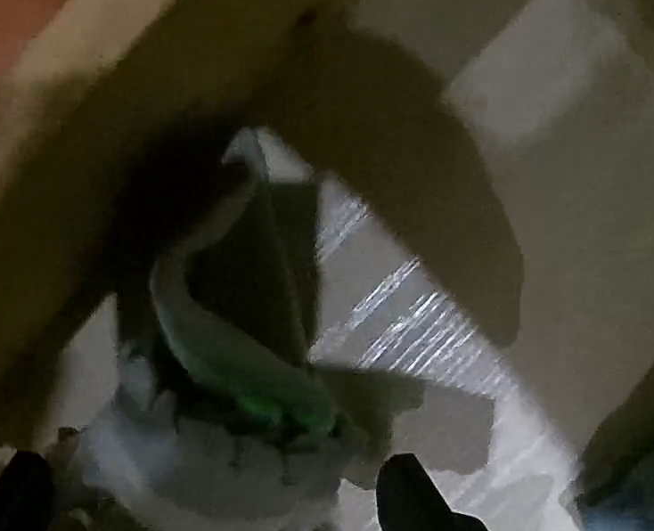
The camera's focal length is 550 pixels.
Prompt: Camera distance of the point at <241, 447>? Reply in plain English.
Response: Estimated at 3.6 in.

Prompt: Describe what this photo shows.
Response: It is a dim, blurry close-up with a pale, curved object tinted green at its lower end, above a pale, cloudy mass. Beside it is a light grey surface with bright, shiny streaks, and large shadows fall across the plain beige and grey surfaces around it. Dark tips, probably the gripper's, show along the bottom edge.

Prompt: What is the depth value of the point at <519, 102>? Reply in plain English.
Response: It's about 4.9 in away.

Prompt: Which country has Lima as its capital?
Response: Peru

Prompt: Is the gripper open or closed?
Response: The gripper looks open, with its dark tips spread well apart near the bottom of the view.

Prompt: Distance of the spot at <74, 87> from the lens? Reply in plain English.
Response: About 2.2 in from the camera.

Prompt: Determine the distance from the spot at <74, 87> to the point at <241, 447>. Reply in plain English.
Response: approx 2.6 in

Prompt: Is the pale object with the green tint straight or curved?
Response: Curved

